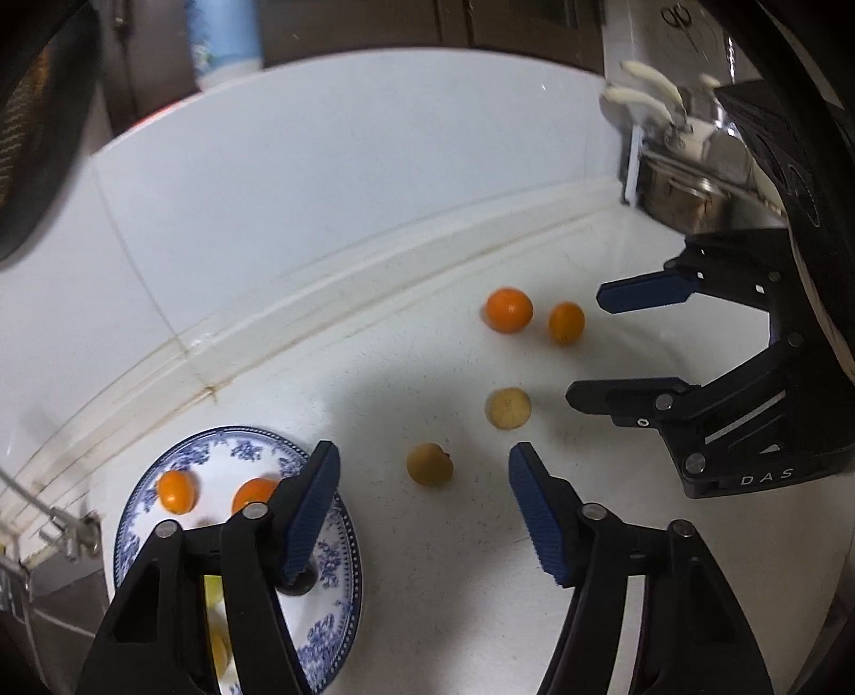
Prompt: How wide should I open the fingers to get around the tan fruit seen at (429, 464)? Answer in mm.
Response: 26 millimeters

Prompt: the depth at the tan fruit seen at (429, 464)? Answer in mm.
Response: 181 millimeters

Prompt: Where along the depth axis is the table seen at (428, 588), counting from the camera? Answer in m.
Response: 0.15 meters

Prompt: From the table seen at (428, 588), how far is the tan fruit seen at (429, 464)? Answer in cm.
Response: 7 centimeters

